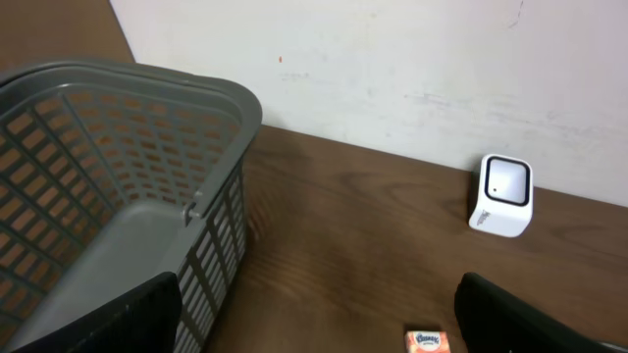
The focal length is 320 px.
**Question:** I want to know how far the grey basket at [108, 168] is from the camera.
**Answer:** 48.9cm

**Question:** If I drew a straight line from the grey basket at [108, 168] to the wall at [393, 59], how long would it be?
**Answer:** 49.0cm

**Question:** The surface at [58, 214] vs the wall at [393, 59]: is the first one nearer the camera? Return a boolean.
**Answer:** True

